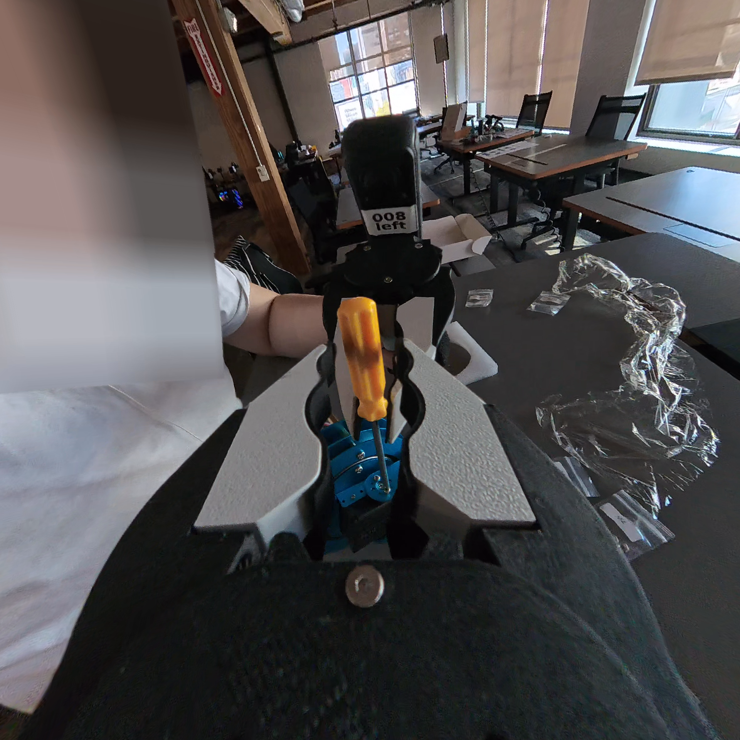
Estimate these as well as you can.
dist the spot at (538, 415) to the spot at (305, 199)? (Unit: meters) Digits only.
2.92
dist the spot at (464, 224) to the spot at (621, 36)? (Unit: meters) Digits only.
4.17
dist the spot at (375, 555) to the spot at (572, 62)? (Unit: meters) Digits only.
6.63
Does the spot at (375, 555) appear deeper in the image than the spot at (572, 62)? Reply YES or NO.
NO
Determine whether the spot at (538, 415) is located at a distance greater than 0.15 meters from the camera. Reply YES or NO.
YES
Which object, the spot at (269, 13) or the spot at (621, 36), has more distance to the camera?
spot at (269, 13)
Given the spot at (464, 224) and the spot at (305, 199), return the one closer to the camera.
spot at (464, 224)
